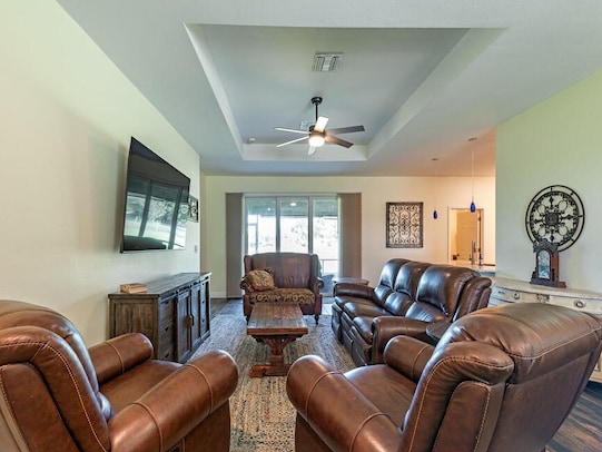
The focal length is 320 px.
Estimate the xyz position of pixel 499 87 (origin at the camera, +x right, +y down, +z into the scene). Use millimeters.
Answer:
(1799, -1260, 3071)

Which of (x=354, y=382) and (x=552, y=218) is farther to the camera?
(x=552, y=218)

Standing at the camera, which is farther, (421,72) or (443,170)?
(443,170)

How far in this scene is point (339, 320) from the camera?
379 centimetres

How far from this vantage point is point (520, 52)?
254 cm

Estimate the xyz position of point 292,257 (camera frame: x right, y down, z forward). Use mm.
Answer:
(-178, 573, 5599)

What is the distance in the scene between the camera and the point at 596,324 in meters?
1.04

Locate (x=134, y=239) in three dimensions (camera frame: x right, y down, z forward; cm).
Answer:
(-140, 12, 255)

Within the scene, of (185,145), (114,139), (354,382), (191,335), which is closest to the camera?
(354,382)

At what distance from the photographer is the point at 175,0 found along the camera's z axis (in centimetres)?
187

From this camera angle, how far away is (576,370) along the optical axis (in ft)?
3.32

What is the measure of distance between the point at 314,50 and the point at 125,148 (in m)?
1.91

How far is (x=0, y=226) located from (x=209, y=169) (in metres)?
4.84

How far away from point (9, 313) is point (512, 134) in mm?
4689

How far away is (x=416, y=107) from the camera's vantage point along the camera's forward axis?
12.1ft

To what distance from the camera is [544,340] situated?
0.85 meters

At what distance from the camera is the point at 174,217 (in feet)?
11.0

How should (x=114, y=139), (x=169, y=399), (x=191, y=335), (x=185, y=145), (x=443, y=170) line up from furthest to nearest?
(x=443, y=170) > (x=185, y=145) > (x=191, y=335) > (x=114, y=139) > (x=169, y=399)

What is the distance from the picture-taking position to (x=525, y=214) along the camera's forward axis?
3682 millimetres

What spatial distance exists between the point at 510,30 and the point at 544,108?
5.36 feet

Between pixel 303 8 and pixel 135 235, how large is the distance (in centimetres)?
206

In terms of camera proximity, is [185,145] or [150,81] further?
[185,145]

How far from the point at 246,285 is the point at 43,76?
355 centimetres
